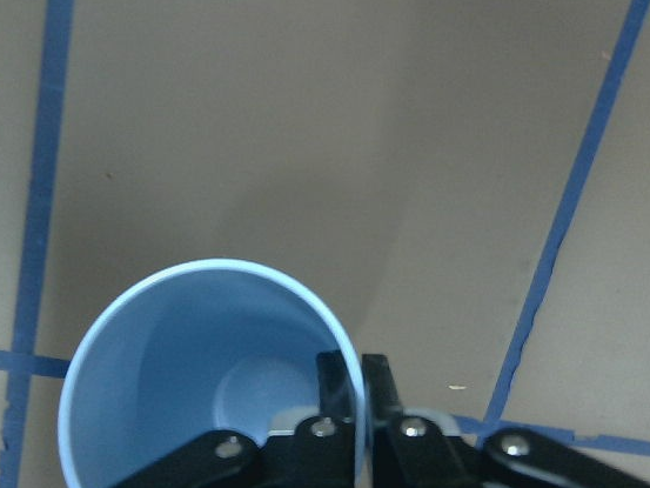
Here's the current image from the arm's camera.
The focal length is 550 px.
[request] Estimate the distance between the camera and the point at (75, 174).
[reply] 9.1 in
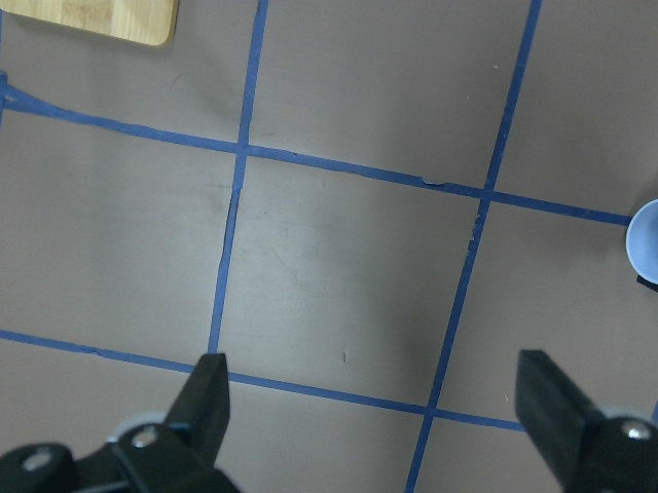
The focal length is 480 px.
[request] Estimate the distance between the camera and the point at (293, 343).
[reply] 19.7 in
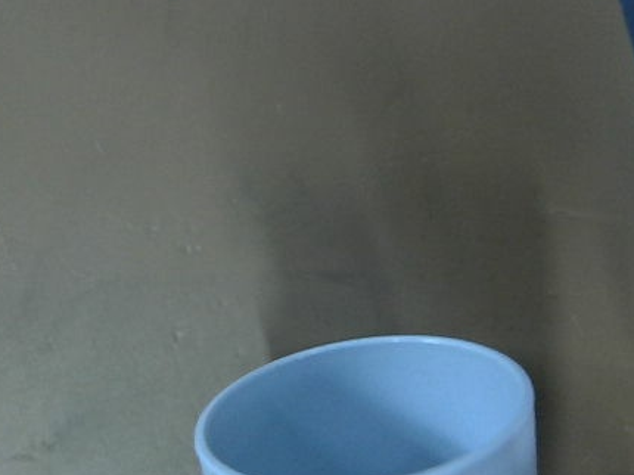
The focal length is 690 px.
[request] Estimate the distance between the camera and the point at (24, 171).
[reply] 7.6 in
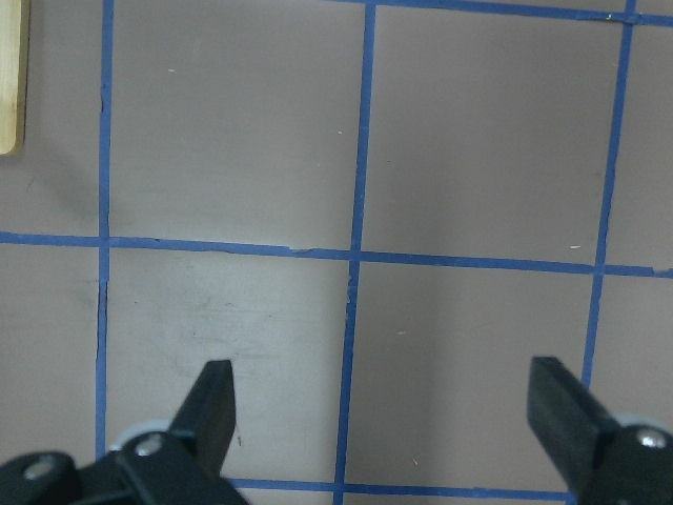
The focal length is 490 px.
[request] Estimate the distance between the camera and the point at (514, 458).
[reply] 19.7 in
